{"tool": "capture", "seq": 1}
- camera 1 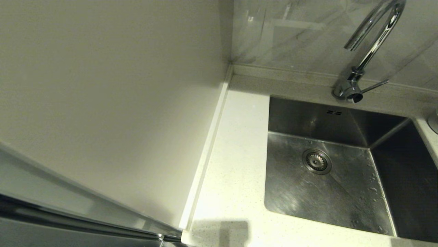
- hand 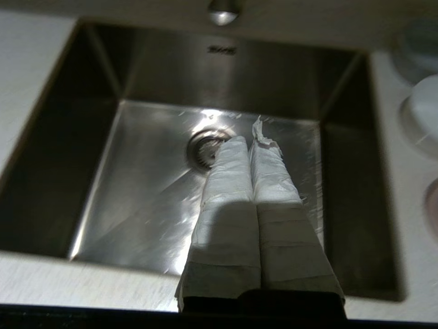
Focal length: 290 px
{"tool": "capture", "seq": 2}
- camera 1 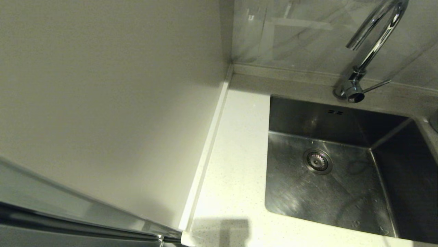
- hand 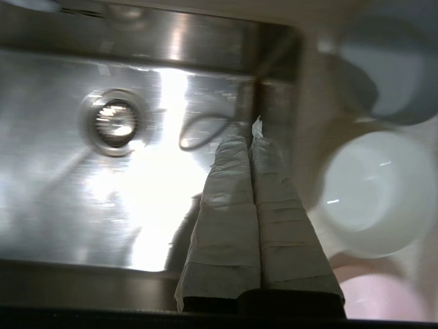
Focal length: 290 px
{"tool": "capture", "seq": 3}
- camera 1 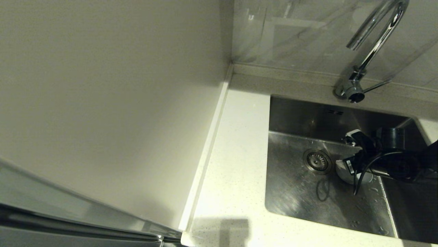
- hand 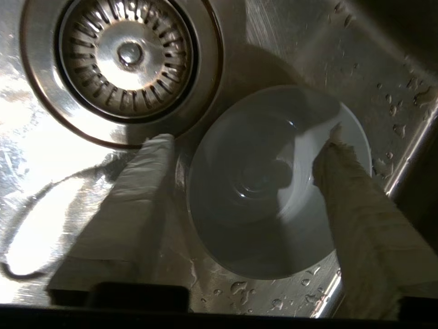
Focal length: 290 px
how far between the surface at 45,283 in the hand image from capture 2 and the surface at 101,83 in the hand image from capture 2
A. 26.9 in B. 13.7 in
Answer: B
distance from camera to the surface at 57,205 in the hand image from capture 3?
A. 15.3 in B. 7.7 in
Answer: B
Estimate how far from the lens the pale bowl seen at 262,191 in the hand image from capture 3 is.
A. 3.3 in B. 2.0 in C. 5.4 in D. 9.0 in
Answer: D
